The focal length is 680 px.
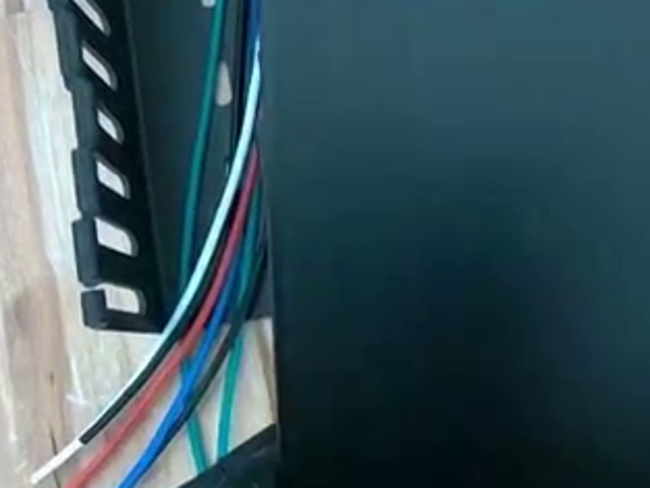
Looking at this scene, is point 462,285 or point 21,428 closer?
point 462,285

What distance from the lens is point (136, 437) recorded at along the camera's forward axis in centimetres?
17.7

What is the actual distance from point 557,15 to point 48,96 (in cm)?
15.7

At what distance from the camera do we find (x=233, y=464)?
74 millimetres

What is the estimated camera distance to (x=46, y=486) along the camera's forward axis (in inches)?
6.88

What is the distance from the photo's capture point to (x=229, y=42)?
0.625 feet

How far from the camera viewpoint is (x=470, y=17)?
0.226ft

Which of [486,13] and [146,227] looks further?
[146,227]

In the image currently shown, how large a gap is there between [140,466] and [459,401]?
12.6 centimetres

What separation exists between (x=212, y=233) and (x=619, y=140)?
126mm

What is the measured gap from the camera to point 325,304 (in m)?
0.070

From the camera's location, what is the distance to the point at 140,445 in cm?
17.6

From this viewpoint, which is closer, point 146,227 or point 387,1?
point 387,1

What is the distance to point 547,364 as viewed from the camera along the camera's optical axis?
6.5 cm

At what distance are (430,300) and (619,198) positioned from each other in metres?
0.022

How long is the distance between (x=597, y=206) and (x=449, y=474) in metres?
0.031

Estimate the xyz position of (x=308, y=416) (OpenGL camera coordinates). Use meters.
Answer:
(-0.002, -0.018, -0.069)

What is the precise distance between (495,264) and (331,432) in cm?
2.4

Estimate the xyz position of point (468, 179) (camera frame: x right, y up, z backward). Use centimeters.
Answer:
(1.5, 0.7, -6.8)

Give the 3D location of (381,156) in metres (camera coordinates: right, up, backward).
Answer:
(0.006, 0.009, -0.070)

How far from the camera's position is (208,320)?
179 millimetres
